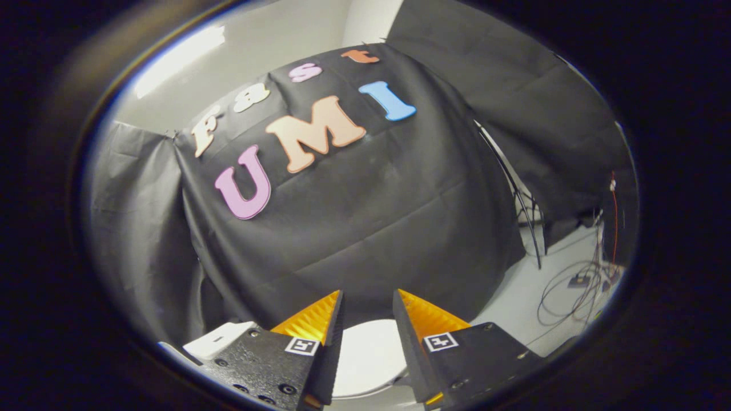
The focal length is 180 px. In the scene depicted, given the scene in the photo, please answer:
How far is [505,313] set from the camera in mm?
445

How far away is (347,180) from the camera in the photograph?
637mm

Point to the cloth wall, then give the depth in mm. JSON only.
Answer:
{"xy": [371, 217], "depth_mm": 620}

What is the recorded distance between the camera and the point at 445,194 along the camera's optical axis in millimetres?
628

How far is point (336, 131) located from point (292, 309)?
0.83 m

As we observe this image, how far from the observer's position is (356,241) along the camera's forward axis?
60.9 cm

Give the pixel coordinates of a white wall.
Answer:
[171,97]

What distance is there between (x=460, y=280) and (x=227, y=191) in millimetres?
1088

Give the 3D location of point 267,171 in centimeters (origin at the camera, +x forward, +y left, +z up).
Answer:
(64.7, 41.8, 17.7)

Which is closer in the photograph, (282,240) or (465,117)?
(282,240)

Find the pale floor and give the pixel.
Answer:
[514, 308]

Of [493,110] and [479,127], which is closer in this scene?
[493,110]

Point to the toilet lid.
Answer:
(368, 357)

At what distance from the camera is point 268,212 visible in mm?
633

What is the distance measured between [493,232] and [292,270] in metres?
0.83

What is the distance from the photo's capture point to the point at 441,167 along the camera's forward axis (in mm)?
637

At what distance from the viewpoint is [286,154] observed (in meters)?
0.65

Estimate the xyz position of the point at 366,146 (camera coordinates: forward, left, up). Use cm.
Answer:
(65.7, 1.7, 27.3)

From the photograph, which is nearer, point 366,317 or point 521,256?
point 366,317

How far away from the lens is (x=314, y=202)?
24.76 inches

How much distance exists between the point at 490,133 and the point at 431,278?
0.86 meters
